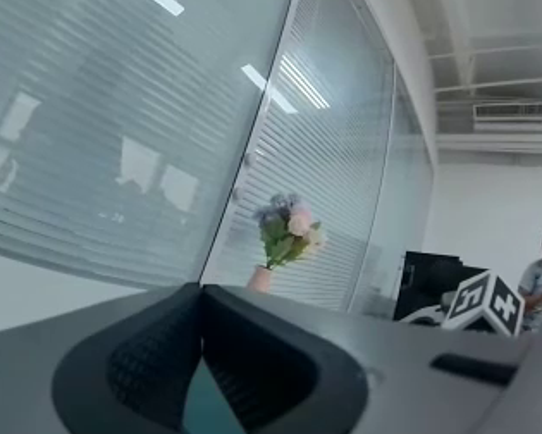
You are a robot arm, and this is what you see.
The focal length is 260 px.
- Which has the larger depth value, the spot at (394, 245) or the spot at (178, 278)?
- the spot at (394, 245)
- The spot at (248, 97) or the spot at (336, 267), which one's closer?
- the spot at (248, 97)
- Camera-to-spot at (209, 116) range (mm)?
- 558 mm
